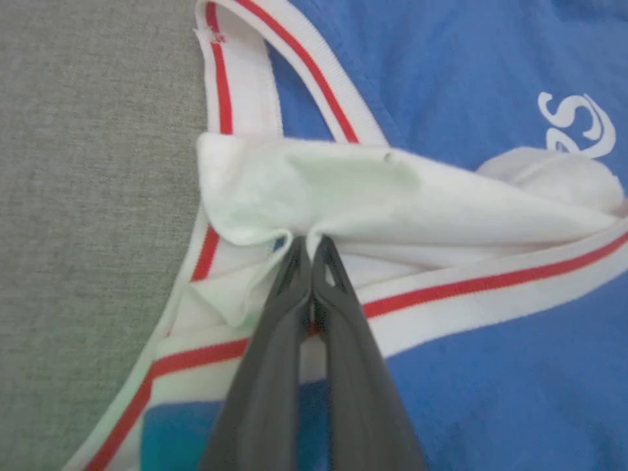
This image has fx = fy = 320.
Question: Tell me the distance from the camera to the point at (170, 279). I need it in mm. Roughly is fine. Format: JSON
Answer: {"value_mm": 100}

Question: depth from camera for the point at (391, 143)
I need it in mm. Roughly is fine. Format: JSON
Answer: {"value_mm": 128}

Question: If I drew a straight line from the point at (328, 250) to the point at (170, 279), how long would it be, in mm? Roughly is fine. Format: JSON
Answer: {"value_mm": 51}

Question: Tell me the distance from the camera to the point at (560, 219). I need it in mm. Roughly is fine. Format: JSON
Answer: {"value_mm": 118}

